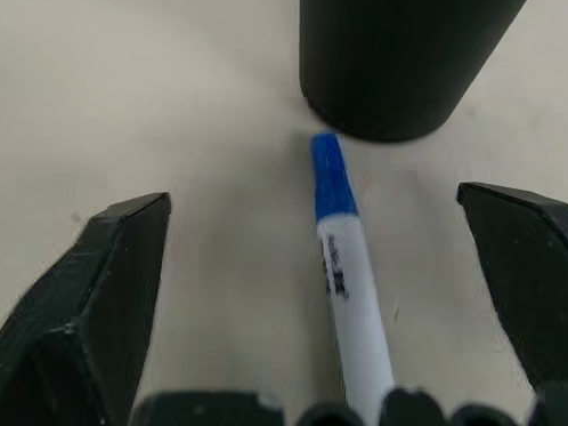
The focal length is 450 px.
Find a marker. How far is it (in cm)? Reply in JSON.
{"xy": [351, 283], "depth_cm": 11.8}
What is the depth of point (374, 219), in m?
0.144
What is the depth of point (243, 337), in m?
0.123
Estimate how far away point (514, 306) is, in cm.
8.1
